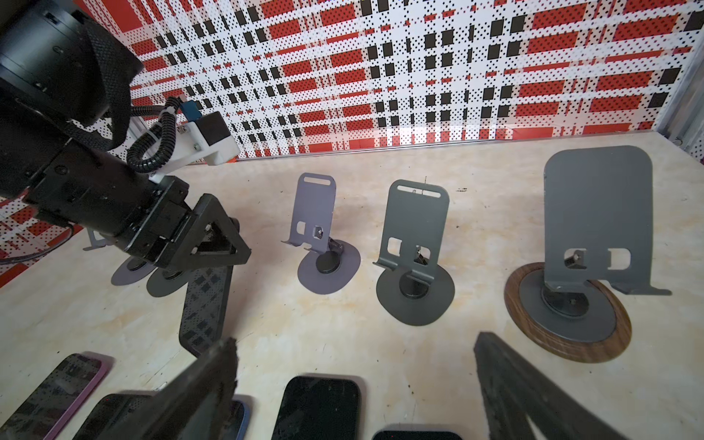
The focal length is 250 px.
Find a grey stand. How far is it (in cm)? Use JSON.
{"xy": [597, 180], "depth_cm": 18.0}
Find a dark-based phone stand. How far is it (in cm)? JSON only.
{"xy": [328, 266], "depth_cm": 32.6}
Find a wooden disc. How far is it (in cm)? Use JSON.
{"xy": [583, 352], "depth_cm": 20.2}
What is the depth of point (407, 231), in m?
0.235
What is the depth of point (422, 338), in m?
0.242
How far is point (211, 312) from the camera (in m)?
0.265
